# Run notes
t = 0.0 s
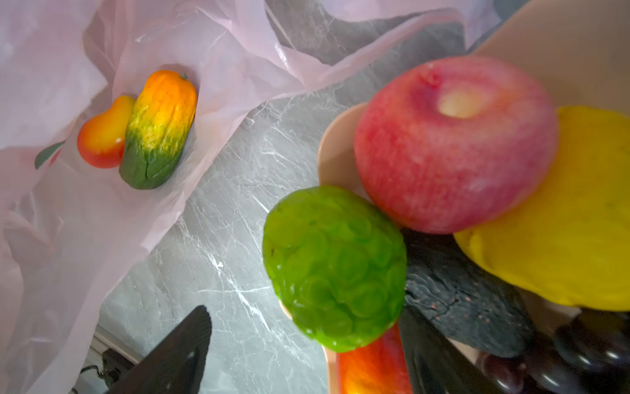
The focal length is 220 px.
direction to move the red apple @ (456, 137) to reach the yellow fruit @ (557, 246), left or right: right
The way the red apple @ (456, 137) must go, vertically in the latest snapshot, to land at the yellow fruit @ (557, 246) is down.
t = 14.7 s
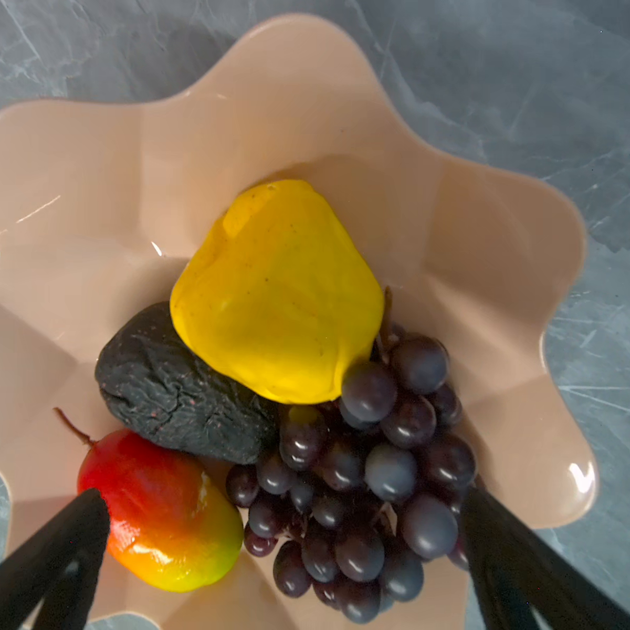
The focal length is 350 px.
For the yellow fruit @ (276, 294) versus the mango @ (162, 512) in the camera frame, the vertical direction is up.
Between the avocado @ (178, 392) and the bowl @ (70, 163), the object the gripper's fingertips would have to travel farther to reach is the bowl.
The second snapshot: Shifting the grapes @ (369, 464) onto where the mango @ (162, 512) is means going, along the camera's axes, 8 cm to the left, 3 cm down and 2 cm forward.
